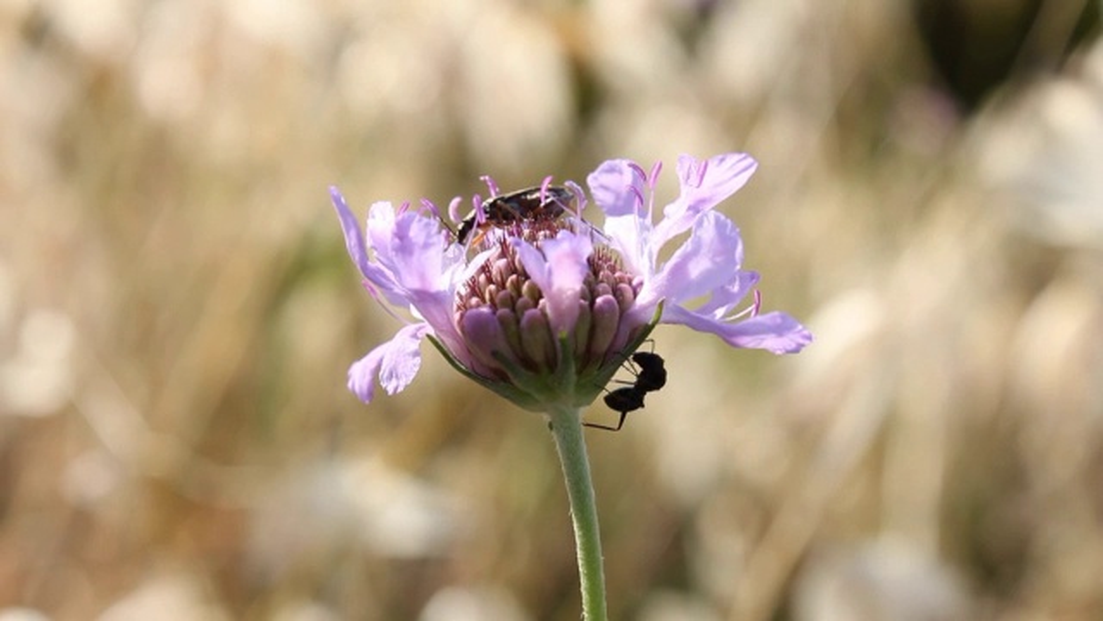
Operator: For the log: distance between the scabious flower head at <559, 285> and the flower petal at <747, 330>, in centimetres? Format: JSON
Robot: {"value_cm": 1.3}
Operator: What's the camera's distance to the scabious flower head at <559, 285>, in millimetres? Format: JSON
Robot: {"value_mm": 157}
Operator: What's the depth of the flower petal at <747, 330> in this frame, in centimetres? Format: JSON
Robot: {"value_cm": 15.6}
